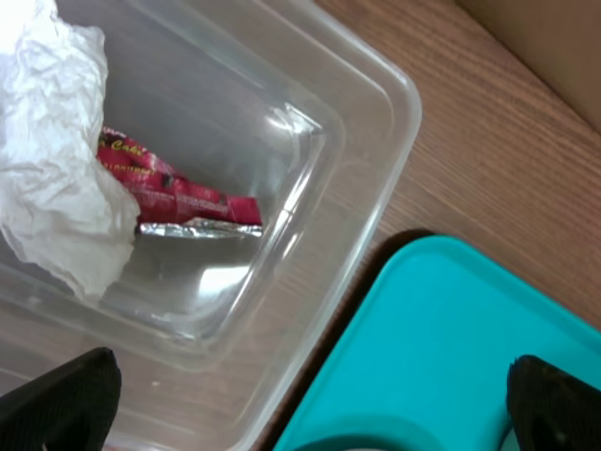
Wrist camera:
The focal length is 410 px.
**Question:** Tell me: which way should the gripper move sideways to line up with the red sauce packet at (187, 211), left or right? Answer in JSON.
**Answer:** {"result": "left"}

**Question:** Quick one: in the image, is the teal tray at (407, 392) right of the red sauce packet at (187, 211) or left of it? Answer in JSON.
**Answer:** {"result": "right"}

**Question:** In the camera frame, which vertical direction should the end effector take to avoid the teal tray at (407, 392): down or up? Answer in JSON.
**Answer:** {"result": "up"}

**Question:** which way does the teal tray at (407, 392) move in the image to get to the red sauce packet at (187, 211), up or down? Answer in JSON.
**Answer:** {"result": "up"}

